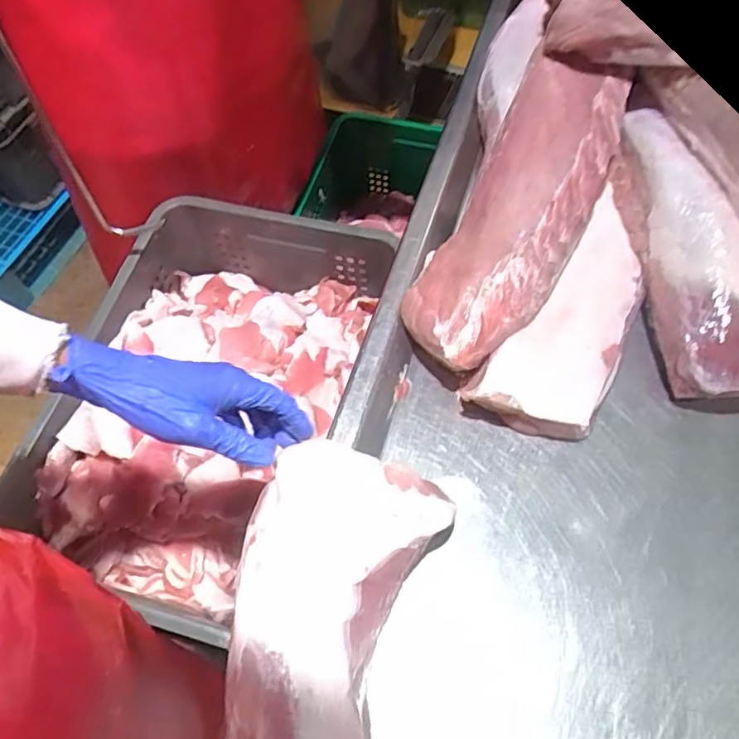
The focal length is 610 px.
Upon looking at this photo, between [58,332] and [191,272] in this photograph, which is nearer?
[58,332]

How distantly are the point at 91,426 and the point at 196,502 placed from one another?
152 millimetres

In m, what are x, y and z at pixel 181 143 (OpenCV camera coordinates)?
(-0.272, -0.326, 0.878)

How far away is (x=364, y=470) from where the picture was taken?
18.90 inches

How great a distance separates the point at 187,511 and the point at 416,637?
307 mm

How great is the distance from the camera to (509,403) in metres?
0.548

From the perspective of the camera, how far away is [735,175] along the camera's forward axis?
58.5cm

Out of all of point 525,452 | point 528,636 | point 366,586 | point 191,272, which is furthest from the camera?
point 191,272

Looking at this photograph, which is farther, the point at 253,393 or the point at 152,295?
the point at 152,295

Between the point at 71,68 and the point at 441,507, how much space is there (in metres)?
0.720

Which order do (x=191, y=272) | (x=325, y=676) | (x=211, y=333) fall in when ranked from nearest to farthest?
(x=325, y=676)
(x=211, y=333)
(x=191, y=272)

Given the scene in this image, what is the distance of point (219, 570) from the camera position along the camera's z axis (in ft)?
2.290

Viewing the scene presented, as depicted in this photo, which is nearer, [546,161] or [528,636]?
[528,636]

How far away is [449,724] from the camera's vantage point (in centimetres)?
47.3

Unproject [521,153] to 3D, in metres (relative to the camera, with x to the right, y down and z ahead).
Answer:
(0.155, -0.220, 0.620)

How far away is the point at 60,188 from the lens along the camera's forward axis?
5.576ft

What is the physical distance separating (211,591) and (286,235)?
1.550 feet

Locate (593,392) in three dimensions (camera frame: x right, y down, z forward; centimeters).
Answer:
(20.3, 2.1, 55.1)

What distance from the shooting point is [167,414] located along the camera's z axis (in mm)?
423

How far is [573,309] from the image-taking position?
58.8cm

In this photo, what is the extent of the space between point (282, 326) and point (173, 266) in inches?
9.16

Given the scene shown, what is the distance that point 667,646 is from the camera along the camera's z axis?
0.478 meters

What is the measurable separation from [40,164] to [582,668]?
5.802 ft
